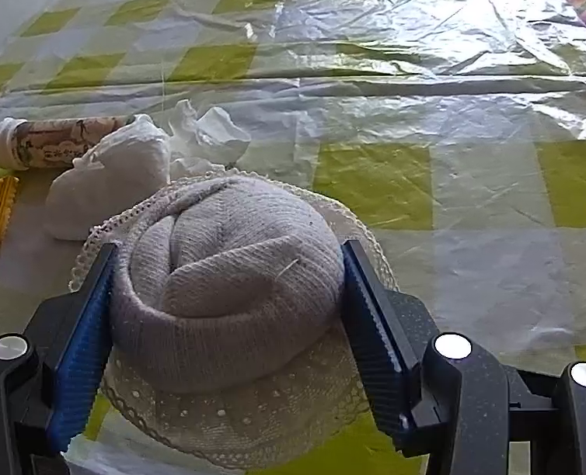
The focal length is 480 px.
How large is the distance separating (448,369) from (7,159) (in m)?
0.264

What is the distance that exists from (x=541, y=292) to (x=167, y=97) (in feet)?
0.797

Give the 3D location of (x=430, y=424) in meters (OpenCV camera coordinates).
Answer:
(0.022, 0.031, 0.071)

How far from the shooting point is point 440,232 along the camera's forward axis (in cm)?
19.8

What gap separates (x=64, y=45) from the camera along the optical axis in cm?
37.3

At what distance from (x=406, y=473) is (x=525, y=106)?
19.8 centimetres

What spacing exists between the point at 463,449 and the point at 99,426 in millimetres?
142

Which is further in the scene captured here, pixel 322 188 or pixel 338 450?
pixel 322 188

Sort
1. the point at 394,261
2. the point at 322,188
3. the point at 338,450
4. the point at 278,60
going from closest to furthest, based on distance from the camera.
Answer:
1. the point at 338,450
2. the point at 394,261
3. the point at 322,188
4. the point at 278,60

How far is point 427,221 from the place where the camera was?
0.665 feet

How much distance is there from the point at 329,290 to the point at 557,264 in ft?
0.415

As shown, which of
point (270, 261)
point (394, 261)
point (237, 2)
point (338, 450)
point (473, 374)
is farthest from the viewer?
point (237, 2)

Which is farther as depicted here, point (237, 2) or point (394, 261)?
point (237, 2)

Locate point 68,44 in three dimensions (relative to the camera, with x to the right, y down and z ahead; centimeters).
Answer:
(-20.1, -16.9, 37.2)

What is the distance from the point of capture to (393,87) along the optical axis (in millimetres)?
264

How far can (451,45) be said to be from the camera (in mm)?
286

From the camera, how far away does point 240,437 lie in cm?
10.4

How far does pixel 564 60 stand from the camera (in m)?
0.260

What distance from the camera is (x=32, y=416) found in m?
0.065

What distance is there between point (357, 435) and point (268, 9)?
32.1cm

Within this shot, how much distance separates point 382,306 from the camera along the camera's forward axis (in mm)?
95

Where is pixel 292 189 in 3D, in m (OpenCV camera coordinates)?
(0.000, -0.012, 0.118)

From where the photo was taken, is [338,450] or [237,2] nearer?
[338,450]
